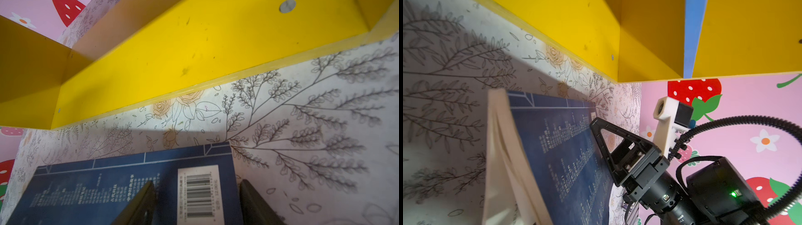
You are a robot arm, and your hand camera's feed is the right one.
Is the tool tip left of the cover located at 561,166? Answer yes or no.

no

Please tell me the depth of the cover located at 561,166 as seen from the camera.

Its depth is about 10.9 cm.

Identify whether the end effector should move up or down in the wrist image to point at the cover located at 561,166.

Looks like up.

